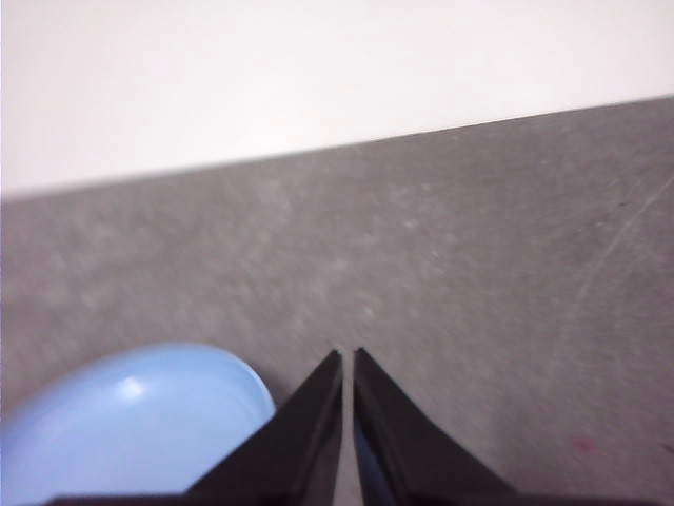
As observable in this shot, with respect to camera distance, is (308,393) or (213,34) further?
(213,34)

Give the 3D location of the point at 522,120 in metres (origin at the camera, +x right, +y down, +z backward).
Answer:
(0.245, -0.181, -0.660)

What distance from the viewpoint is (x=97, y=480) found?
0.899 feet

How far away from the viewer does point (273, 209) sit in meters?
0.58

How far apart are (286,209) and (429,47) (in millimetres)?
284

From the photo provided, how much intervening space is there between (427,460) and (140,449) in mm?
274

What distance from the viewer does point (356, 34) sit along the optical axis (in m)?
0.63

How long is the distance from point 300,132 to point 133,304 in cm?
37.6

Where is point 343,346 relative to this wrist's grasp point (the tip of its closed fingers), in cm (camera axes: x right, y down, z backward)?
(-0.2, 3.8, -21.6)

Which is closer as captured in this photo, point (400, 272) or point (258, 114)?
point (400, 272)

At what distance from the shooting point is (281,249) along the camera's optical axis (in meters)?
0.48

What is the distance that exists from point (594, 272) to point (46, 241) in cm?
64.9

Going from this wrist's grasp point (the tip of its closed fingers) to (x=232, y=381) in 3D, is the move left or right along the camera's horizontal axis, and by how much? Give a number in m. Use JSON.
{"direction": "left", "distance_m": 0.075}

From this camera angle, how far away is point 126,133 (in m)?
0.77

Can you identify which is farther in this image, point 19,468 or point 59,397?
point 59,397

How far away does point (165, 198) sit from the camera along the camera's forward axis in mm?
692

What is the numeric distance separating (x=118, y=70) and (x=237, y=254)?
0.42 metres

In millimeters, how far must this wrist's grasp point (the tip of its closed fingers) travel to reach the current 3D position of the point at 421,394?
180

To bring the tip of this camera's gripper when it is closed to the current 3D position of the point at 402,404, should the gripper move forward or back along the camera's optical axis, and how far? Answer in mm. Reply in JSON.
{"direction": "back", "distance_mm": 32}

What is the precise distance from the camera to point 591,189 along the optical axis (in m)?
0.46

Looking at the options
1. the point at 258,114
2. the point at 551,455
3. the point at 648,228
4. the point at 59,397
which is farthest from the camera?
the point at 258,114

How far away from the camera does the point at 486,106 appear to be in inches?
25.58

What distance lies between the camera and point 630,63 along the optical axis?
0.59 metres

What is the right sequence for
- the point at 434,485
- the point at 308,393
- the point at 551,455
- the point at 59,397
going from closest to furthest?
the point at 434,485 → the point at 308,393 → the point at 551,455 → the point at 59,397

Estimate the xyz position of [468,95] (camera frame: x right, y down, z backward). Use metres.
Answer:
(0.166, -0.212, -0.646)

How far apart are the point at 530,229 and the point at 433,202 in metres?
0.11

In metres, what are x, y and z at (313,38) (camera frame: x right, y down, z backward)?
(-0.043, -0.287, -0.641)
